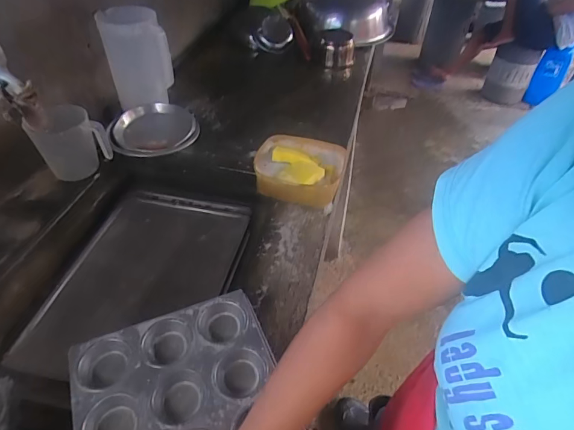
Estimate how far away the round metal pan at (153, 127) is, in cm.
101.4
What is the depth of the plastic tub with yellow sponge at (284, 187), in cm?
90.8
